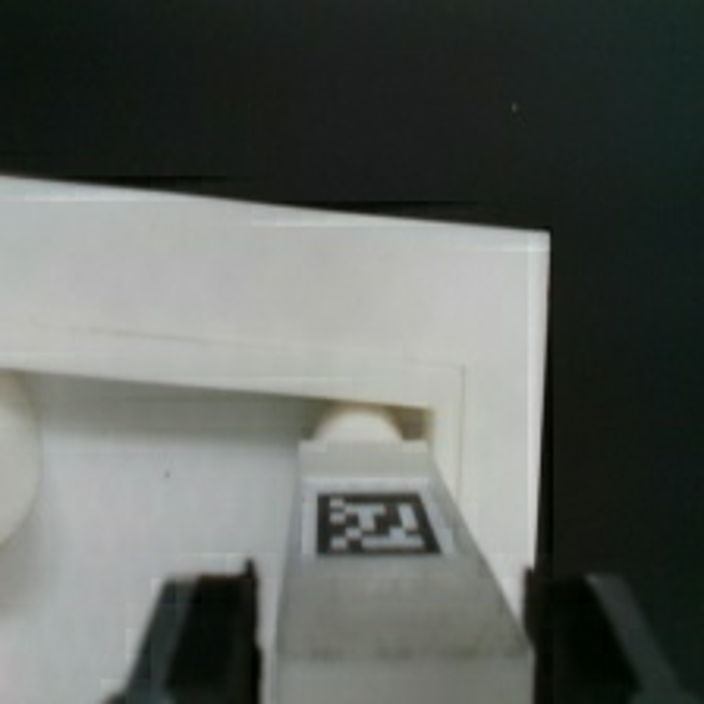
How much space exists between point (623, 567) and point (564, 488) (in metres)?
0.025

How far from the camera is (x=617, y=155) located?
151 mm

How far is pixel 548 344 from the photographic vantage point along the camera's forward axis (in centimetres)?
15.4

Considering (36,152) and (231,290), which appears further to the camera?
(36,152)

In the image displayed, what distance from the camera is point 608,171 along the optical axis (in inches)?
5.94

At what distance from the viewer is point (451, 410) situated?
4.94 inches

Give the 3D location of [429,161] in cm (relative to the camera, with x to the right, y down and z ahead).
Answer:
(2.2, -3.1, 15.0)

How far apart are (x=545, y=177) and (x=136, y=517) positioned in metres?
0.137

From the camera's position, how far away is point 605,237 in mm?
152

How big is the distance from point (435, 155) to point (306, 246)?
0.049m

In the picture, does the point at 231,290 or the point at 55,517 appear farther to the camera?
the point at 55,517

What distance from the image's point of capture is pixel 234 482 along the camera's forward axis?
15.1 cm

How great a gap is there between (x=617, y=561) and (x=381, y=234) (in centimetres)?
10.1

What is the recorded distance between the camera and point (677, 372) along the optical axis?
15.5 centimetres

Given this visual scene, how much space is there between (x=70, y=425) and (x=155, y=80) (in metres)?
0.063

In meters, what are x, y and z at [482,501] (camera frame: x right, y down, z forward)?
(0.032, 0.022, 0.127)

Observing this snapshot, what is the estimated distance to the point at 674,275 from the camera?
0.153 metres

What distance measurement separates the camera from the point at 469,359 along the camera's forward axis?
0.409 feet

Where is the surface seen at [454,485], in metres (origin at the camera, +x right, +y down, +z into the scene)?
(0.025, 0.020, 0.127)
